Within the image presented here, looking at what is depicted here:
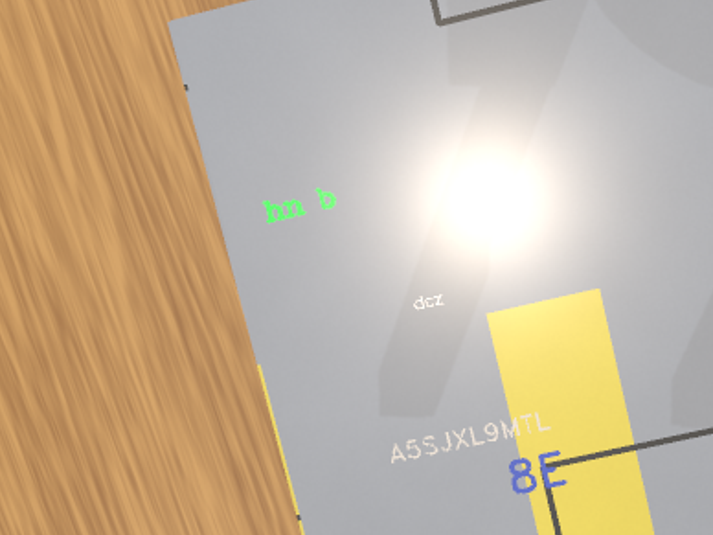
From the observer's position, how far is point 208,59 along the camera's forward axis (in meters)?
0.161

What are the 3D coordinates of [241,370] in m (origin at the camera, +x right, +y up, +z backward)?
(-0.027, -0.024, -0.195)

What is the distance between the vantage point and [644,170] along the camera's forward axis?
0.500 feet

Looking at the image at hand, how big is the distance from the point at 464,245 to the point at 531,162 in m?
0.021

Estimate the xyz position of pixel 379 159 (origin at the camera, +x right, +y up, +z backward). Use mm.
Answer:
(5, 22, -159)

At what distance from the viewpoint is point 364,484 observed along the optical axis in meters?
0.169

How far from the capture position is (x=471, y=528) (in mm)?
167

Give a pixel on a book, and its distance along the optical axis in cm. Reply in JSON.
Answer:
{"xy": [618, 282], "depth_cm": 15.6}

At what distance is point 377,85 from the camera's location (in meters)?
0.157

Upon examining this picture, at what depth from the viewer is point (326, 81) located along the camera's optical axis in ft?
0.519

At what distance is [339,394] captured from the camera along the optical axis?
16.7 centimetres

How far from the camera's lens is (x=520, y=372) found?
6.34 inches
